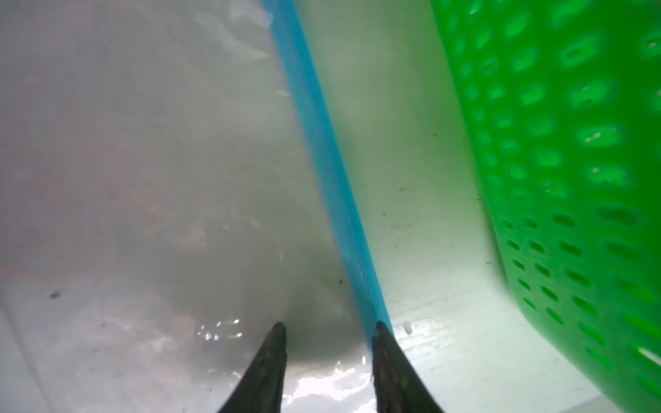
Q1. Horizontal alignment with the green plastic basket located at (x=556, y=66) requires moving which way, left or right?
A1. right

